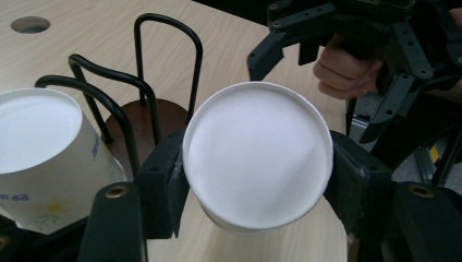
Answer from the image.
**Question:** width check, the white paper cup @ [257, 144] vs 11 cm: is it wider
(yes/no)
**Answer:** no

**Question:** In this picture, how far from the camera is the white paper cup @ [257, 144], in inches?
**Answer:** 3.3 in

